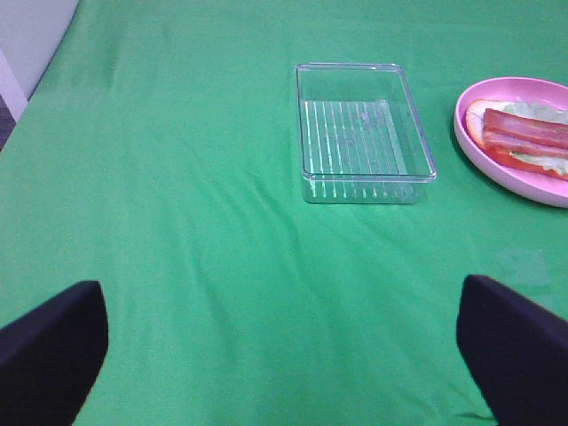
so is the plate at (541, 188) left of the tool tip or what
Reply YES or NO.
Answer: NO.
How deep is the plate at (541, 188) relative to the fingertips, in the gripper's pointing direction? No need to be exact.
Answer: Roughly 32 centimeters.
